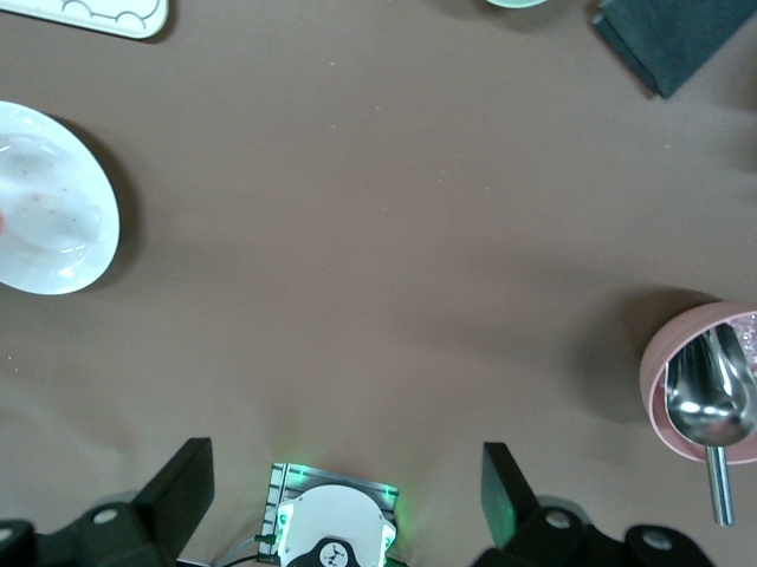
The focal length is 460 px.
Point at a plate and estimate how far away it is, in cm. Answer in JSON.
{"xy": [47, 226], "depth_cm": 56.4}
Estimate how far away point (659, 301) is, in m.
0.559
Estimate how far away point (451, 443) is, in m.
0.656
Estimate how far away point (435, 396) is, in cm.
62.8
